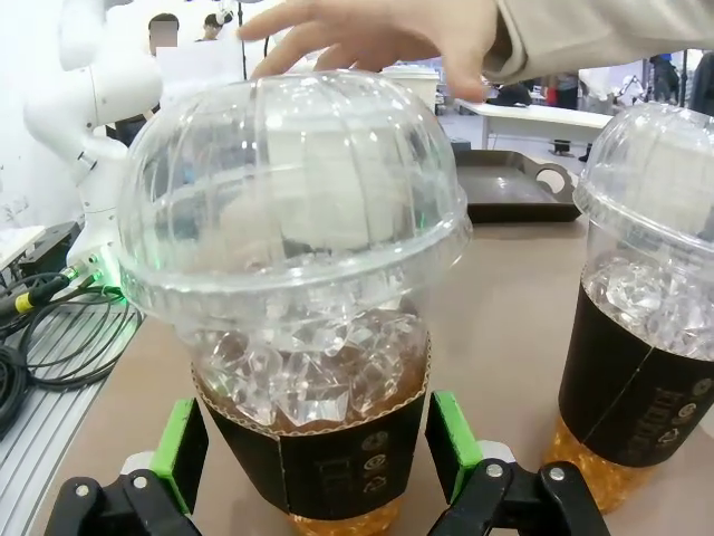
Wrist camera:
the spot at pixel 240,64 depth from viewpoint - 208.7 centimeters
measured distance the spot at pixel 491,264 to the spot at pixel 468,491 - 31.6 centimeters
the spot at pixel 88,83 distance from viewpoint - 47.1 centimeters
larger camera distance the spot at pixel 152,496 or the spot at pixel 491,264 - the spot at pixel 491,264
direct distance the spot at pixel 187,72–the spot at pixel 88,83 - 165.1 centimeters
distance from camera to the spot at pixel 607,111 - 413.6 centimeters
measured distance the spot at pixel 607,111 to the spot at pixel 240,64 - 445.4 centimeters
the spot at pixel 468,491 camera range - 8.3 centimeters
